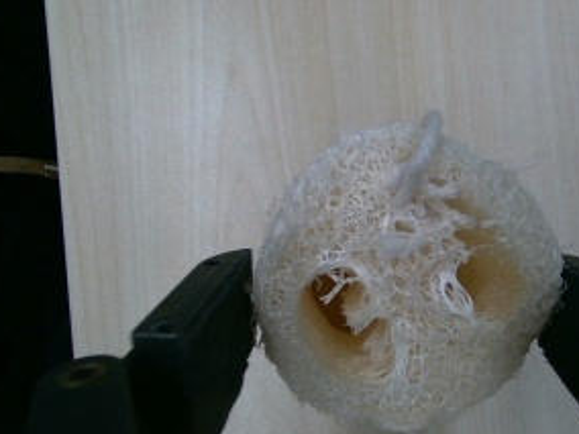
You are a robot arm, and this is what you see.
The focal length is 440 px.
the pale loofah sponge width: 53 mm.
